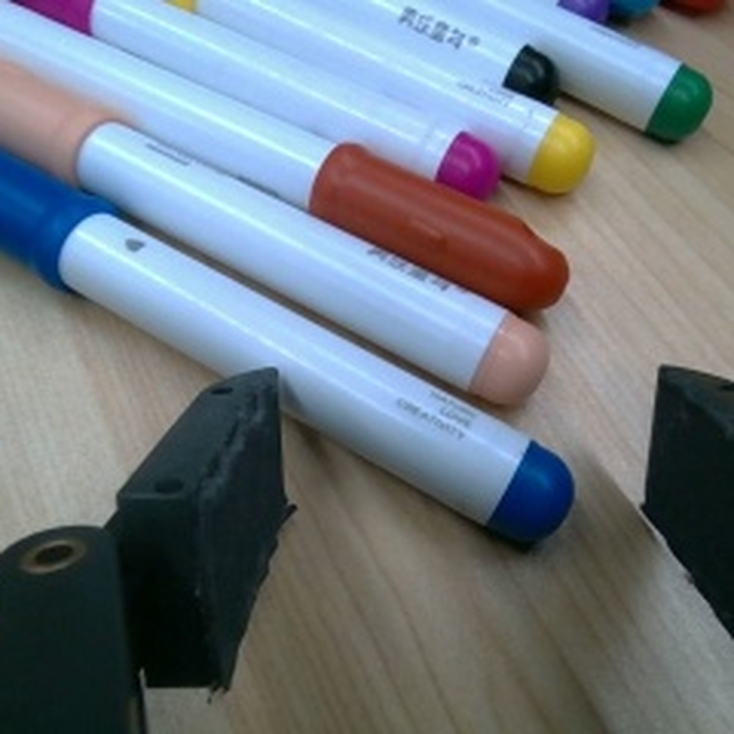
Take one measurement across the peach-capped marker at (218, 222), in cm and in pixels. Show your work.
Actual span: about 1.3 cm
Edges: (203, 253), (237, 184)
Span in pixels = sqrt((237 - 203)^2 + (253 - 184)^2) = 77 px
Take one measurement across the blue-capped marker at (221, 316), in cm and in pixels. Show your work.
Actual span: about 1.4 cm
Edges: (198, 359), (240, 285)
Span in pixels = sqrt((240 - 198)^2 + (359 - 285)^2) = 85 px
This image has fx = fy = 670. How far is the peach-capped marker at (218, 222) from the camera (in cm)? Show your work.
Depth = focal length * actual span / span in pixels = 670 * 1.3 / 77 = 11.3 cm
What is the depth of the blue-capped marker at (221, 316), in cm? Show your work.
Depth = focal length * actual span / span in pixels = 670 * 1.4 / 85 = 11.0 cm
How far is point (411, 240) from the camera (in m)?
0.12
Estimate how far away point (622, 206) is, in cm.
14.0
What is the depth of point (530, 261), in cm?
11.2
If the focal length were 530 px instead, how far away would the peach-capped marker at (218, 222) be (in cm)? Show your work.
Depth = focal length * actual span / span in pixels = 530 * 1.3 / 77 = 8.9 cm
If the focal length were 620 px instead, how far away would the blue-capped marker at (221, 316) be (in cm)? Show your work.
Depth = focal length * actual span / span in pixels = 620 * 1.4 / 85 = 10.2 cm
